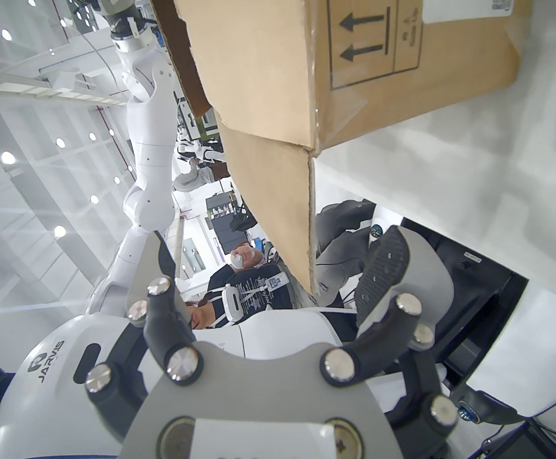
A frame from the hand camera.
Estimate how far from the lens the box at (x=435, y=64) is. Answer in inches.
That's 3.7 in.

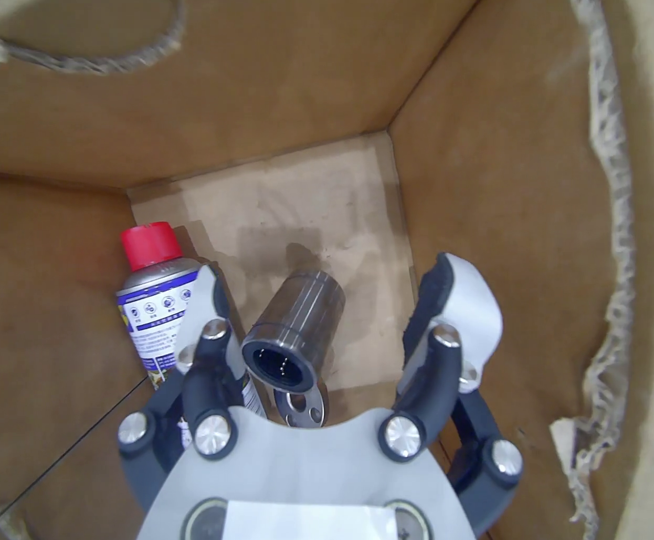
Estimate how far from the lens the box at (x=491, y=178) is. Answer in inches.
That's 3.8 in.

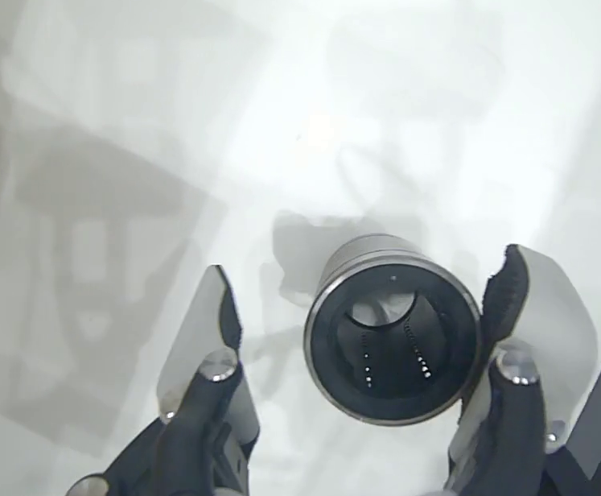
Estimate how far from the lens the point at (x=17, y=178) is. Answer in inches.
That's 7.5 in.

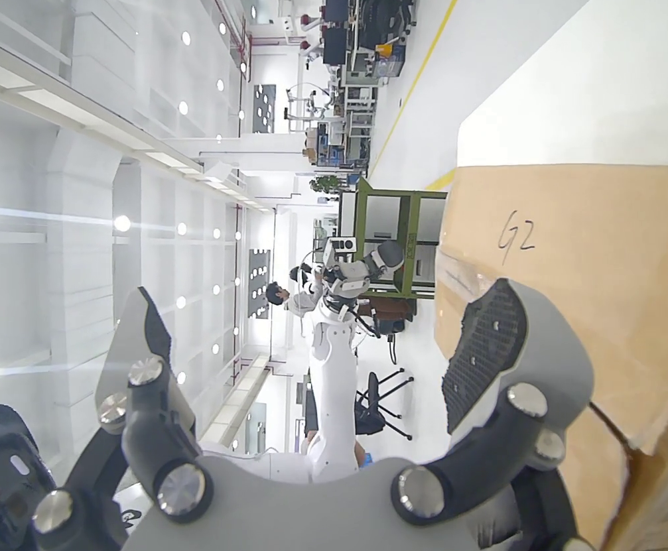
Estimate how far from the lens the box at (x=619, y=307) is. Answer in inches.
That's 6.7 in.

